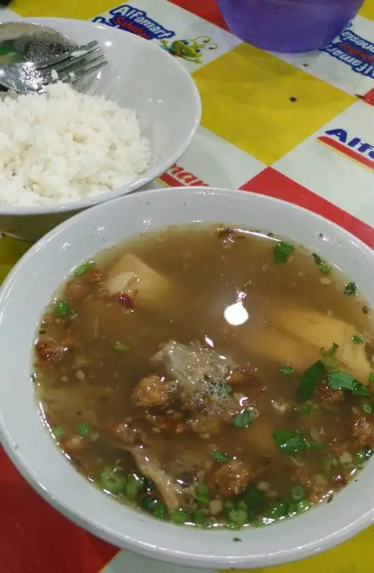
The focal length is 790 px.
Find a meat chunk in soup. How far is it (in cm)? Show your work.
Pixel: (153, 392)
Endpoints: (132, 396), (174, 388)
Apparent span = √((174 - 132)² + (396 - 388)²) = 43 px
True span ≈ 1.9 cm
Depth = focal length × true span / apparent span = 790 × 1.9 / 43 = 34.9 cm
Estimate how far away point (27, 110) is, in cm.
44.2
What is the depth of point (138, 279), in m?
0.383
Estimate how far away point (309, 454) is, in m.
0.340
